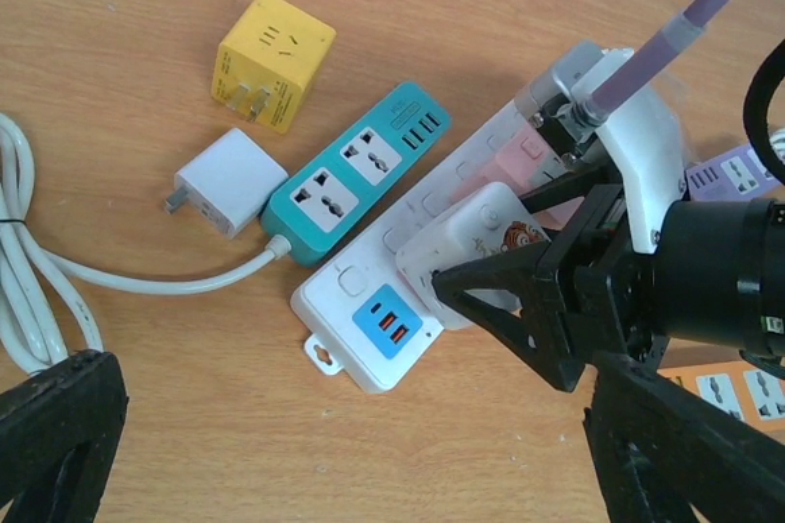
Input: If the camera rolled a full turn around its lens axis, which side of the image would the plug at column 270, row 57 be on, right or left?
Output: Left.
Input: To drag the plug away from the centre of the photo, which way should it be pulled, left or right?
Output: Left.
